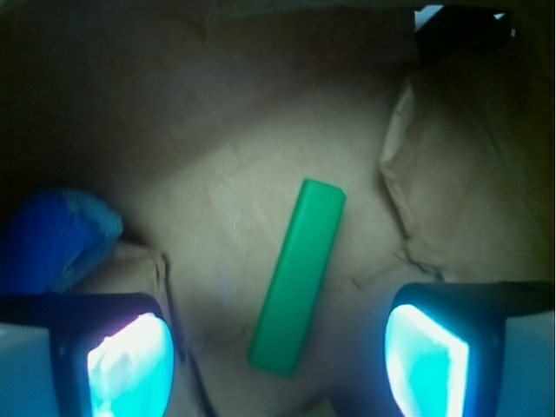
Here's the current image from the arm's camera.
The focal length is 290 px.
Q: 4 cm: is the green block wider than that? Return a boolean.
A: false
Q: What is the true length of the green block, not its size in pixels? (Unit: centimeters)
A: The longest measurement of the green block is around 6.1 cm.
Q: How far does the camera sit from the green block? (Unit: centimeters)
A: The distance from the camera to the green block is 9.0 cm.
